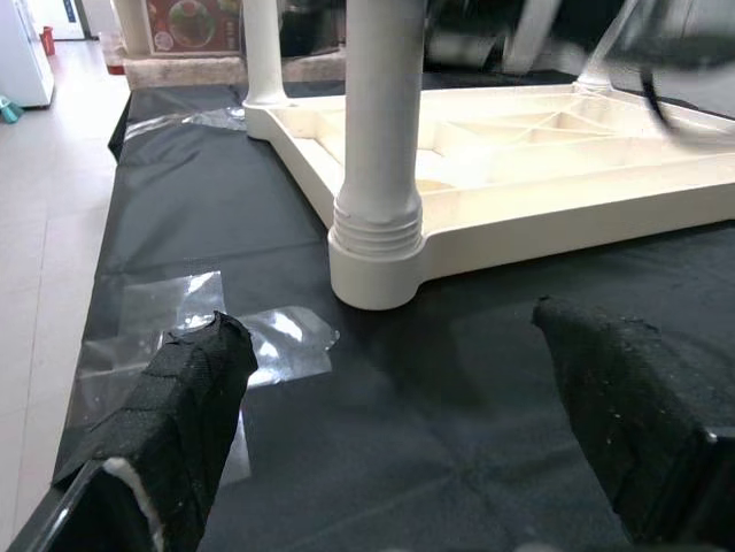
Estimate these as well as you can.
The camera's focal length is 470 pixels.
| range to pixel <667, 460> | 6.3 centimeters |
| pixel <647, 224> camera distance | 33.5 centimeters |
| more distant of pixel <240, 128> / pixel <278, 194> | pixel <240, 128> |
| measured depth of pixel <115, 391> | 20.7 centimeters |
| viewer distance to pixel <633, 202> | 31.2 centimeters |
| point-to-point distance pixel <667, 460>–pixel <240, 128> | 54.5 centimeters |
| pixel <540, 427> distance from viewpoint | 19.6 centimeters |
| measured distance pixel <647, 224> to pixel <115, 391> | 35.3 centimeters |
